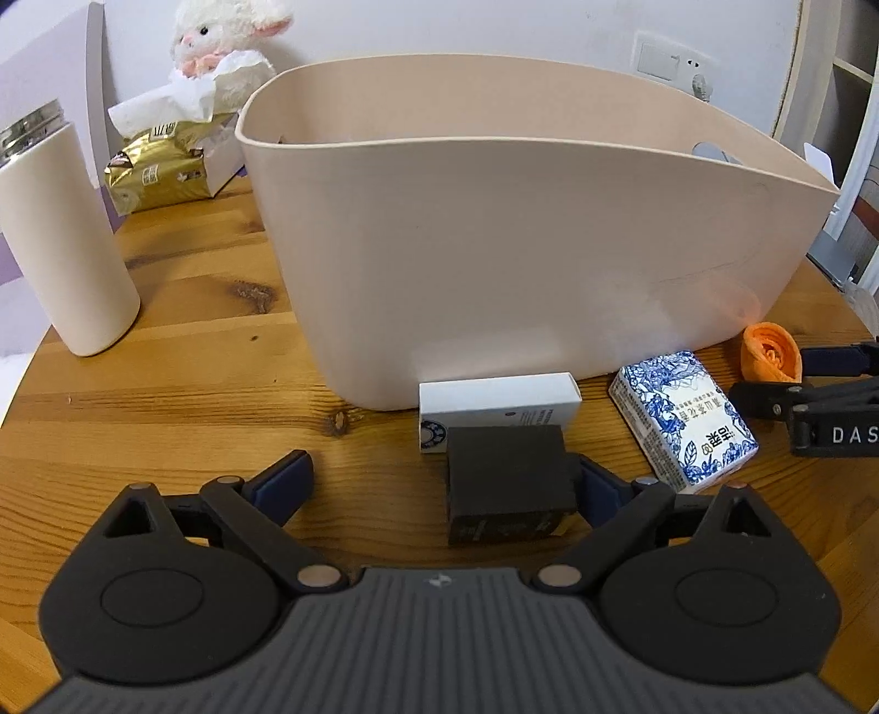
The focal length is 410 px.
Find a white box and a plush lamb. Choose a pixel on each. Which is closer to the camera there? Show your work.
White box: pixel (493, 404), depth ≈ 14.2 cm
Plush lamb: pixel (220, 44), depth ≈ 29.6 cm
Depths: 14.2 < 29.6
Closer to the camera: white box
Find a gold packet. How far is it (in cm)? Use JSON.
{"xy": [158, 170], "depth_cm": 28.9}
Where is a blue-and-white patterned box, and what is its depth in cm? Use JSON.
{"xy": [680, 417], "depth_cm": 15.0}
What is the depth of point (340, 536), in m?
0.138
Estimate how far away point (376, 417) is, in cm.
17.3
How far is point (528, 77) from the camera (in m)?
0.236
